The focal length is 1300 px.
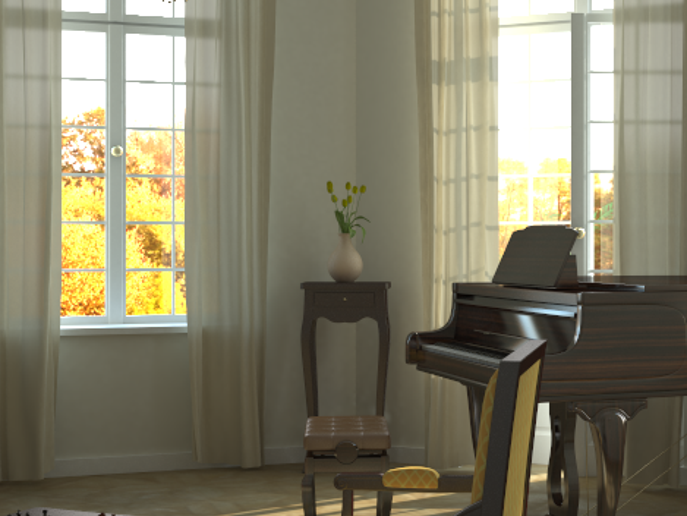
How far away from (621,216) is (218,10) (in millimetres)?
2685

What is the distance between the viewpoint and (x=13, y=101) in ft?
24.5

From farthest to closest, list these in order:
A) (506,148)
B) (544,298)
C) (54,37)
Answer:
(506,148) > (54,37) > (544,298)

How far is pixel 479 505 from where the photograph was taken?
9.68 ft

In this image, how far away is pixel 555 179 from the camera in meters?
7.86

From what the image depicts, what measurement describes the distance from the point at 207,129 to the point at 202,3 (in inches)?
29.3

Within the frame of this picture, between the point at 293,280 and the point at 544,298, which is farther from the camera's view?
the point at 293,280

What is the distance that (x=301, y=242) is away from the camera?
26.6ft

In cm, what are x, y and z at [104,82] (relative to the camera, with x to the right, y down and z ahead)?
(-145, -107, 808)

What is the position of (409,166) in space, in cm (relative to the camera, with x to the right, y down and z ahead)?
(41, -56, 799)

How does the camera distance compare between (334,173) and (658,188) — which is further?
(334,173)

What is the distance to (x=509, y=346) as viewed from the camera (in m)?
5.82

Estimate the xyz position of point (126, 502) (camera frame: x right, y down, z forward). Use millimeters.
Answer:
(-1128, 1276, 6939)

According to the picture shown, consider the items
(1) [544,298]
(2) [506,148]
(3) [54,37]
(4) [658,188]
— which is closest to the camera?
(1) [544,298]

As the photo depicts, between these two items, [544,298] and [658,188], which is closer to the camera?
[544,298]

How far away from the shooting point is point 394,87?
8.04 meters

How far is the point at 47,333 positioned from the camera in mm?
7430

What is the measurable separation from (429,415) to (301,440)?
35.2 inches

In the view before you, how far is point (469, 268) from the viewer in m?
7.64

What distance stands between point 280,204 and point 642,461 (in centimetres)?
268

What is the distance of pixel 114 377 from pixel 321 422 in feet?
7.81

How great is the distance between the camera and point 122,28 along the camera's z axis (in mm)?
8074

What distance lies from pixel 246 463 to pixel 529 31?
3124mm
